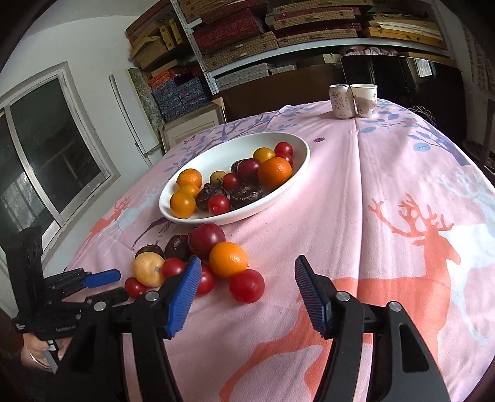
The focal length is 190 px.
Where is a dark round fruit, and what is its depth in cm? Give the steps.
Location: (246, 194)
Edge pixels: (230, 201), (260, 188)
Size in the image = √((260 - 230)² + (201 - 188)²) = 33 px
Actual size ≈ 4.0 cm
Distance = focal length × actual size / size in the image = 190 × 4.0 / 33 = 23.0 cm
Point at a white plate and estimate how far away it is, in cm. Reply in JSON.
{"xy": [219, 158], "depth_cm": 39.0}
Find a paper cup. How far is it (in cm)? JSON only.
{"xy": [365, 92], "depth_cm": 32.7}
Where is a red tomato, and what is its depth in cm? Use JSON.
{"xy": [246, 286], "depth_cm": 14.1}
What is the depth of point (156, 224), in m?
0.312
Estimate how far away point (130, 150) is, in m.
1.277
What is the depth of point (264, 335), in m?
0.122
